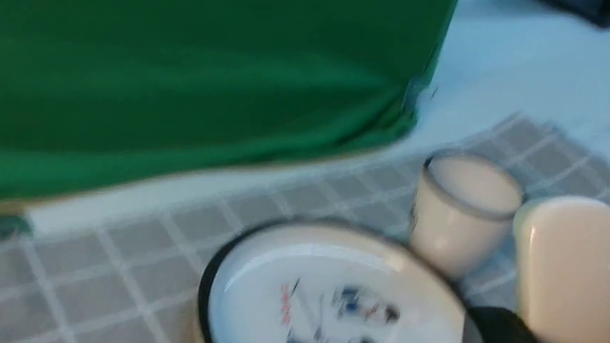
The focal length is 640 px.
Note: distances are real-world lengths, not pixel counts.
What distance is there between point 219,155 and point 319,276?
144 millimetres

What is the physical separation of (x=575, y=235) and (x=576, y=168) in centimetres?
62.2

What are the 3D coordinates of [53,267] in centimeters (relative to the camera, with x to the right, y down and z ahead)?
(-15.8, 6.1, 40.4)

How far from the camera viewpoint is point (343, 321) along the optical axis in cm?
42.5

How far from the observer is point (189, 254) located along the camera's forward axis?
0.45 metres

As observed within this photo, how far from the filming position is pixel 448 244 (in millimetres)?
463

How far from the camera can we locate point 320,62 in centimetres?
55.5

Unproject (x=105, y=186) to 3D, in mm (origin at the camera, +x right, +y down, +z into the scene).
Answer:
(-148, 11, 477)

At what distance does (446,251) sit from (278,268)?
0.403 feet

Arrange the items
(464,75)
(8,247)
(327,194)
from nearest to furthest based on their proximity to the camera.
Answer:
(8,247) → (327,194) → (464,75)

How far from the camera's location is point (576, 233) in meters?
0.11

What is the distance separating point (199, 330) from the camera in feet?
1.20

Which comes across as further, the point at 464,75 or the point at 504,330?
the point at 464,75

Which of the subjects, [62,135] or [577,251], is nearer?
[577,251]

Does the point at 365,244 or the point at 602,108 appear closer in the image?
the point at 365,244

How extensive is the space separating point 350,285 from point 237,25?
0.21 metres

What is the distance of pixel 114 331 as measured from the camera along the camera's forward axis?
377 millimetres

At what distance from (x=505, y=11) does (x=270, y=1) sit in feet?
2.58

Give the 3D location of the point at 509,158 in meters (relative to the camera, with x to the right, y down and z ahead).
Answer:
(0.216, -0.014, 0.688)

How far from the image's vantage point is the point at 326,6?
526 millimetres

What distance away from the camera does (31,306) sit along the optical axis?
14.81 inches

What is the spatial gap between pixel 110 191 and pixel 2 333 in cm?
14.6

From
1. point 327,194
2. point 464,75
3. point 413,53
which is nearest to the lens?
point 327,194
